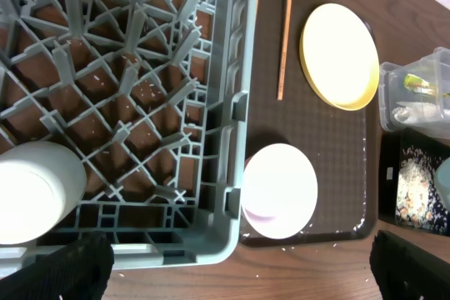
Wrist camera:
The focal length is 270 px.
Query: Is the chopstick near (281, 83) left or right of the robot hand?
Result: right
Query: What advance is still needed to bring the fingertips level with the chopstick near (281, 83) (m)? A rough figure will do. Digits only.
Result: 0.34
